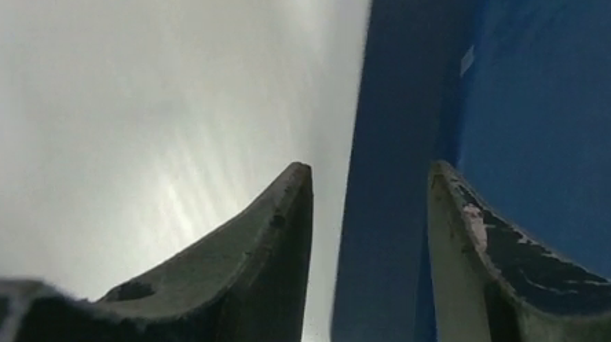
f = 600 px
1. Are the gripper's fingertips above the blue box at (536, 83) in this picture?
No.
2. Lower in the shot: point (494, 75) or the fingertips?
In the shot, the fingertips appear lower than point (494, 75).
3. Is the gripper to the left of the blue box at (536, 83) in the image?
Yes.
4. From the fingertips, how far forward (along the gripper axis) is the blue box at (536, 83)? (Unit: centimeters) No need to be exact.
7 centimeters more.
